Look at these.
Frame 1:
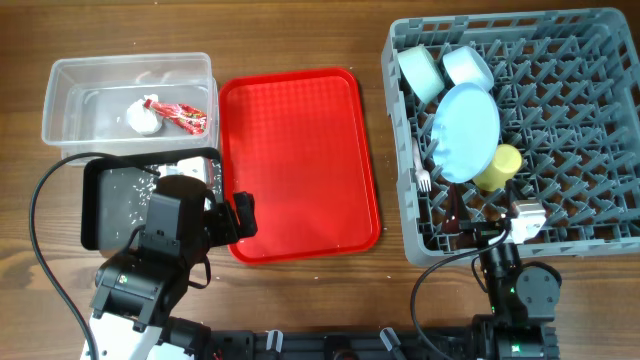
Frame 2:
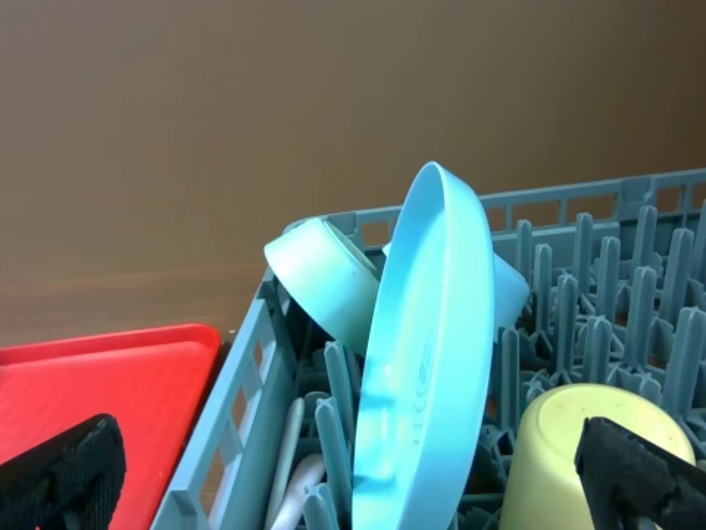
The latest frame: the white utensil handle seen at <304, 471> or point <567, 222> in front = white utensil handle seen at <304, 471>
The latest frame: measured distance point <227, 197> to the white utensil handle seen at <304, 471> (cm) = 40
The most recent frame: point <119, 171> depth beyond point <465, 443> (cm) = 47
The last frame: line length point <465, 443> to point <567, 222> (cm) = 39
